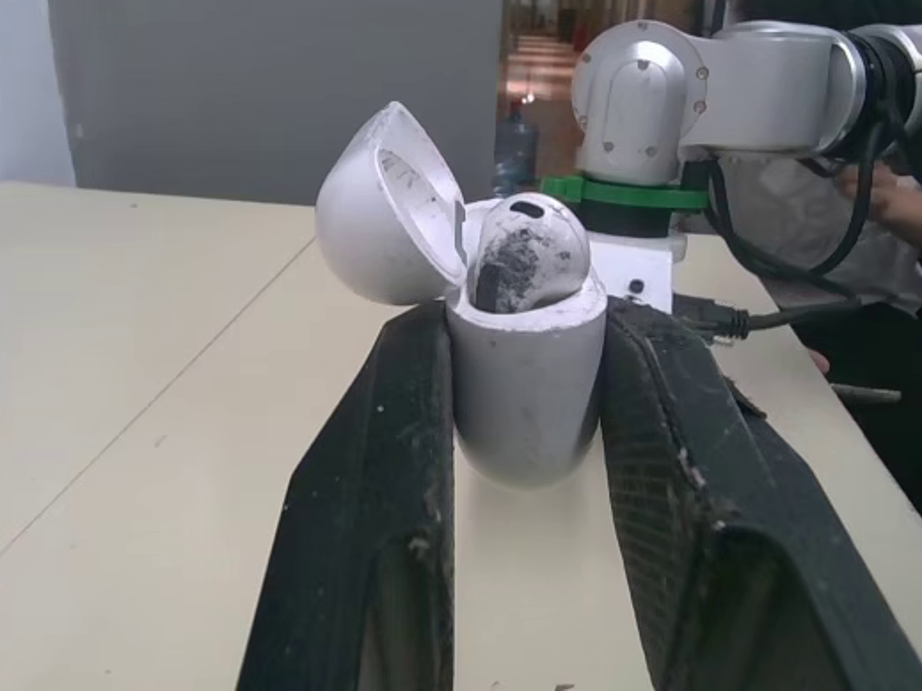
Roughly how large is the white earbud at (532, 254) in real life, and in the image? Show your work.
Actual size ≈ 1.3 cm
Edge pixels: (478, 254), (588, 254)
Apparent size = 588 − 478 = 110 px
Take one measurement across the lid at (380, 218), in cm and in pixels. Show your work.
Actual size ≈ 2.2 cm
Edge pixels: (323, 250), (454, 178)
Apparent size = √((454 − 323)² + (250 − 178)²) = 149 px
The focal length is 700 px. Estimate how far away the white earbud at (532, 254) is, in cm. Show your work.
Distance = focal length × actual size / apparent size = 700 × 1.3 / 110 = 8.3 cm
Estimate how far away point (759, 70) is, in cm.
27.1
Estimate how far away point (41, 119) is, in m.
0.777
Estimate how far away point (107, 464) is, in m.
0.333
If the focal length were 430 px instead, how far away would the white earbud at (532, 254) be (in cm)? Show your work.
Distance = focal length × actual size / apparent size = 430 × 1.3 / 110 = 5.1 cm
